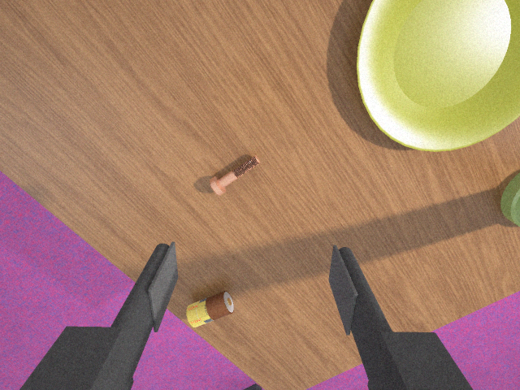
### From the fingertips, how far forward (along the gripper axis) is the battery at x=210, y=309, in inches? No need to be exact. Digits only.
8

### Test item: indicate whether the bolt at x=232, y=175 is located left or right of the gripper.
left

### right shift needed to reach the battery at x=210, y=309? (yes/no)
no

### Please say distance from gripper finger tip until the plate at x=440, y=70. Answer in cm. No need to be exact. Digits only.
31

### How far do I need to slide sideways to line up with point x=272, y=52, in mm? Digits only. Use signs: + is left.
-17

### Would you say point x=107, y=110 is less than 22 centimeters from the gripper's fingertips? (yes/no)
no

